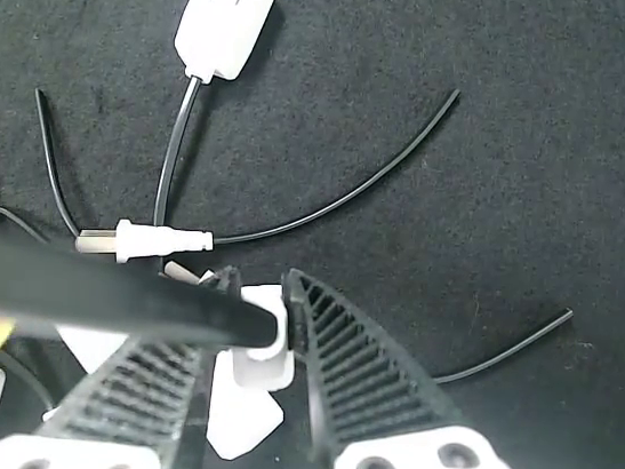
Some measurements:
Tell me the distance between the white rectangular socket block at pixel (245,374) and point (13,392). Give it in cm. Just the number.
14.7
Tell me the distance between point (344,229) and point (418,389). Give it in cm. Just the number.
13.4
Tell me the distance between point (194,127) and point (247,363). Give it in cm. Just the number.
14.4
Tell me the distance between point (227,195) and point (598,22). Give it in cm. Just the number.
18.4
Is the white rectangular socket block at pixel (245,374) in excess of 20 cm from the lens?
no
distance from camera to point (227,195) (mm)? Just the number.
226
